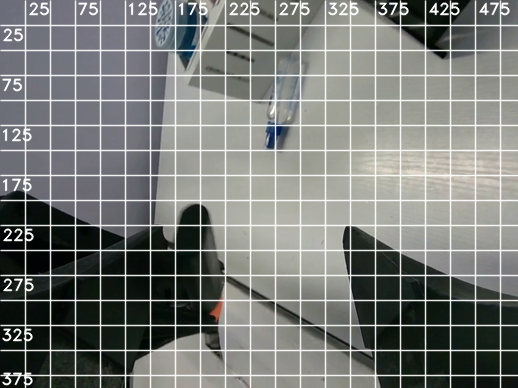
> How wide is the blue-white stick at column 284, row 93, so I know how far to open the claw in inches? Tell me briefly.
1.5 inches
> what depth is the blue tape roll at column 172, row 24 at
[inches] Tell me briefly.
The depth is 15.2 inches.
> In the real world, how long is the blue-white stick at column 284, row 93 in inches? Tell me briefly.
I'd say 5.1 inches.
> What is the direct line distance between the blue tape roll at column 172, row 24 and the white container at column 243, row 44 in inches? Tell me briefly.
I get 3.6 inches.
